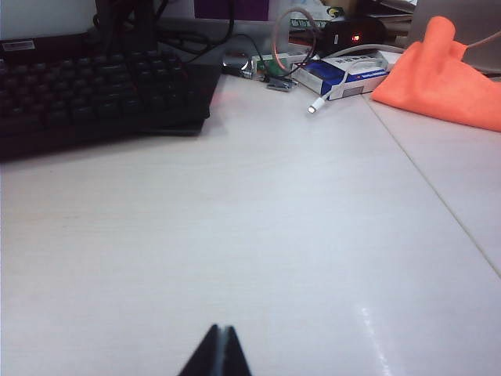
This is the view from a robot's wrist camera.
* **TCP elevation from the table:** 4.7 inches
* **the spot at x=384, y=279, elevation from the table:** 0.0 inches
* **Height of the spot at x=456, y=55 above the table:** 1.9 inches
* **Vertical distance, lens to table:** 8.2 inches
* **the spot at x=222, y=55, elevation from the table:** 1.0 inches
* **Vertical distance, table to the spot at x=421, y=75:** 1.6 inches
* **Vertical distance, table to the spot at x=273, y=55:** 1.4 inches
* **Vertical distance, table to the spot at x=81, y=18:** 2.9 inches
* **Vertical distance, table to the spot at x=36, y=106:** 1.8 inches
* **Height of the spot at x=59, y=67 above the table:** 2.2 inches
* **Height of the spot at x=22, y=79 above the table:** 2.1 inches
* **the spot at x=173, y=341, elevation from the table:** 0.0 inches
